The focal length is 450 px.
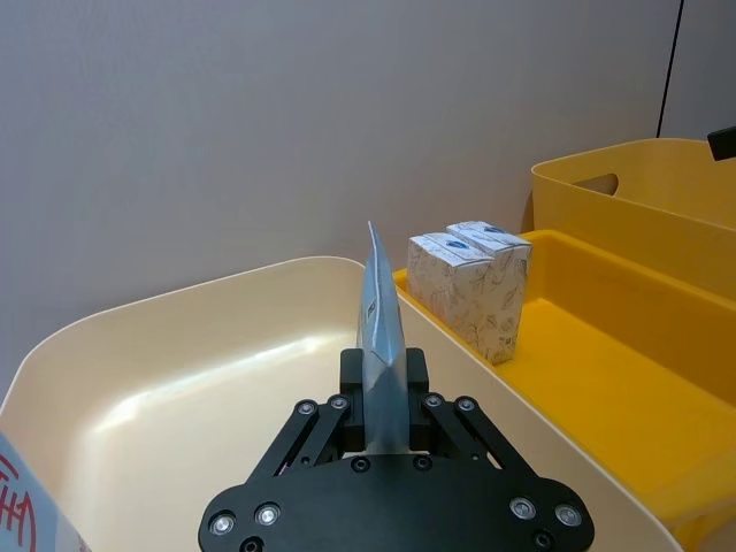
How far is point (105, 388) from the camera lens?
0.34 meters

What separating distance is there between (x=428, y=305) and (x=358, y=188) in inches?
4.94

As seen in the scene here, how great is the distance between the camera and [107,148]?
0.31 m

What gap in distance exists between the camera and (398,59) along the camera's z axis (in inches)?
14.08

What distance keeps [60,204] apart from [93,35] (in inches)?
4.44

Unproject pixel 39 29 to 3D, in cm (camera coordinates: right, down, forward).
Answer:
(-19.6, -14.9, 26.8)

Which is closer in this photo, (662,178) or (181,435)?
(181,435)

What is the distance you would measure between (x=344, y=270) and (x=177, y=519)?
0.695ft

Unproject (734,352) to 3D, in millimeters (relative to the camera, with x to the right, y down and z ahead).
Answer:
(235, 48, 287)

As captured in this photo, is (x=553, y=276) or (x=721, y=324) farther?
(x=553, y=276)

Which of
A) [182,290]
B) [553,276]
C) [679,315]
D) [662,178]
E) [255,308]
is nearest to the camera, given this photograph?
[679,315]

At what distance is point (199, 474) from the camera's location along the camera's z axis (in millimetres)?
294

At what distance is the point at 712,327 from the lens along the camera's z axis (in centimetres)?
29.5

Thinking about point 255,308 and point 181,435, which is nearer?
point 181,435

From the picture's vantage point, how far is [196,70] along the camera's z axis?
0.31 metres

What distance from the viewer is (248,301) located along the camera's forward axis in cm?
38.2

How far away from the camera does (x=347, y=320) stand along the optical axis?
1.323 ft

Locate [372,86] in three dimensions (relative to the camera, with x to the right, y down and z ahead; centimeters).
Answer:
(0.4, -15.2, 35.9)

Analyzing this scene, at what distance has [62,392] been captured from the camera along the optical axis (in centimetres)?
31.4

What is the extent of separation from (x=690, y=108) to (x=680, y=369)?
0.34 meters

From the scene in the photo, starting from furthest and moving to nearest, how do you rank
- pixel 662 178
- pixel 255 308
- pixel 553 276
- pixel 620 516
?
pixel 662 178 → pixel 553 276 → pixel 255 308 → pixel 620 516

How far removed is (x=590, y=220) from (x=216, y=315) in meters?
0.32

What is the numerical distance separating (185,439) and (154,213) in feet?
0.55
